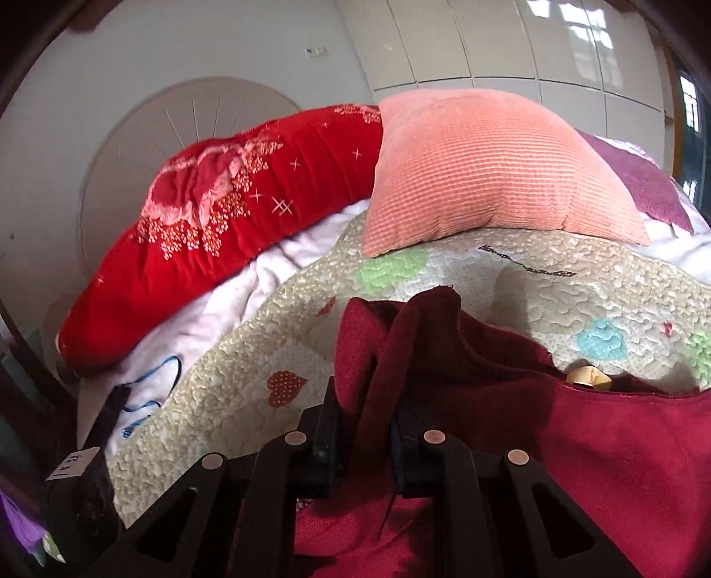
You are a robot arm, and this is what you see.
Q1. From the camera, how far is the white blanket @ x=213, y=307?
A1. 41.3 centimeters.

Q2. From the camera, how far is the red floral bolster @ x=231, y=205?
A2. 38.3 centimeters.

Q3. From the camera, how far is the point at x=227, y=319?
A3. 36.7 centimeters.

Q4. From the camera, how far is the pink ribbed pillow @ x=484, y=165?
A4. 24.8 centimeters.

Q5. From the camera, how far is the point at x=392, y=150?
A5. 32.6 centimeters.

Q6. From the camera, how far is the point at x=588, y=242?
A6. 25.2 centimeters.

